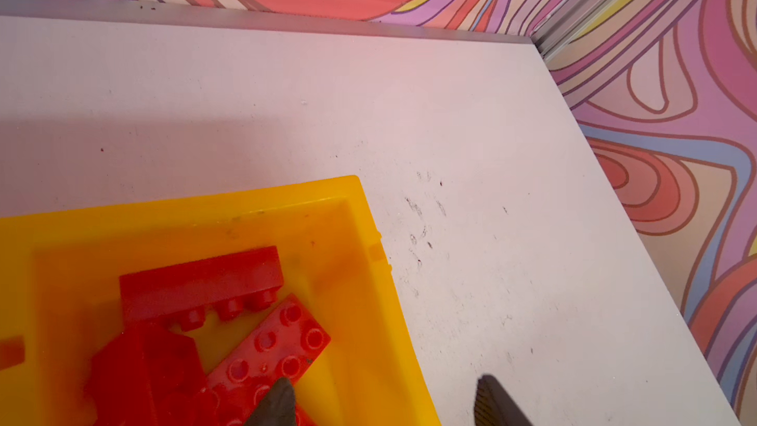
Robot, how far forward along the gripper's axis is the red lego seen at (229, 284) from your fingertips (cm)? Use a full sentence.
Along the tool axis, the red lego seen at (229, 284) sits beyond the tool tip by 6.6cm.
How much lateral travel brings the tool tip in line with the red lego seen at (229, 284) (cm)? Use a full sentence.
Lining my fingers up with the red lego seen at (229, 284) takes a sideways move of 7.0cm left.
